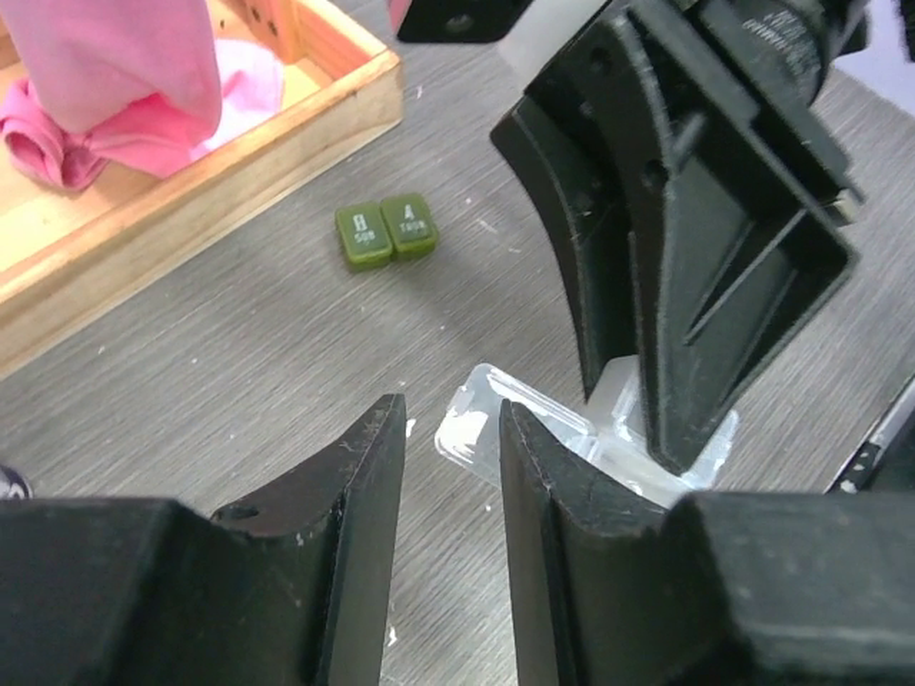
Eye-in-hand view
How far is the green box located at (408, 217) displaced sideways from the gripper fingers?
Left: 1.2 in

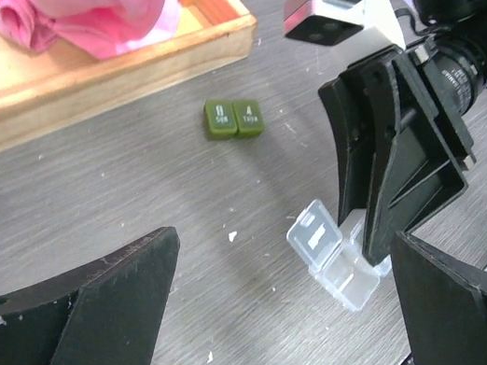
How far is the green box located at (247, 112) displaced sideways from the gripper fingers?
Left: 1.6 in

